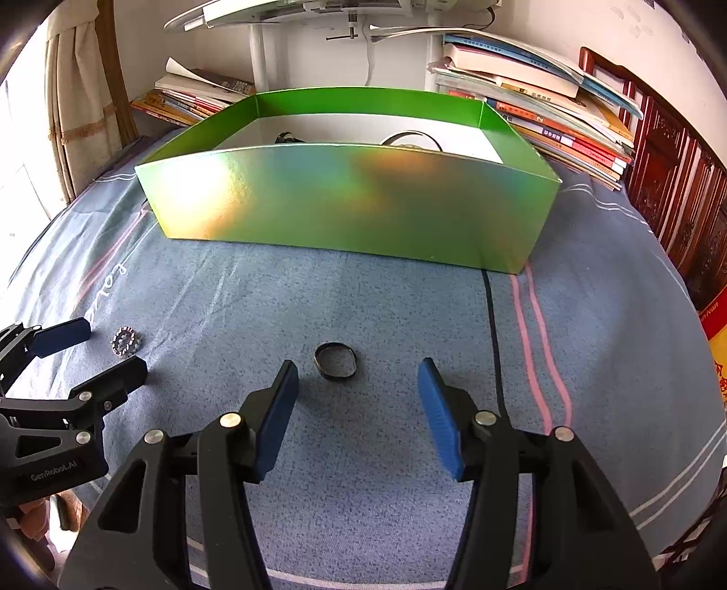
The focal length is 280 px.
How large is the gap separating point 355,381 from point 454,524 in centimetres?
8.2

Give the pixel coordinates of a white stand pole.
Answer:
(259, 55)

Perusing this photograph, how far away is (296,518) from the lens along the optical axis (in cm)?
8.5

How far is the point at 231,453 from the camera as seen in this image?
0.061m

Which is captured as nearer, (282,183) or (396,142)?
(282,183)

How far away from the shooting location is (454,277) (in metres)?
0.167

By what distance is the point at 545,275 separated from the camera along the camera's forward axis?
167mm

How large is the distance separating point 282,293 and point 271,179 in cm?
6.7

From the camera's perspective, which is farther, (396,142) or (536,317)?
(396,142)

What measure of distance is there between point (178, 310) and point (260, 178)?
9.8 centimetres

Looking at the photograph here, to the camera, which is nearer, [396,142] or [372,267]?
[372,267]

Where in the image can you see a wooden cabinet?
(682,204)

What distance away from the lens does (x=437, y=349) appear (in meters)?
0.137

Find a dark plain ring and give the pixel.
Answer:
[336, 361]

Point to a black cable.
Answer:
(493, 336)

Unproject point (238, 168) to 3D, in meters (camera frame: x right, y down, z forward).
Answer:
(-0.069, -0.072, 0.138)

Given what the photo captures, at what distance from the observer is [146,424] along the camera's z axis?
10.5 cm

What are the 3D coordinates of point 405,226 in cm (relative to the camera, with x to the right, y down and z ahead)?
(2.6, -3.9, 15.5)

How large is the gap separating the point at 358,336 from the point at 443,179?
0.091 m

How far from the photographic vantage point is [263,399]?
0.086 m

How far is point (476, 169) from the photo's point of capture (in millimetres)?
118
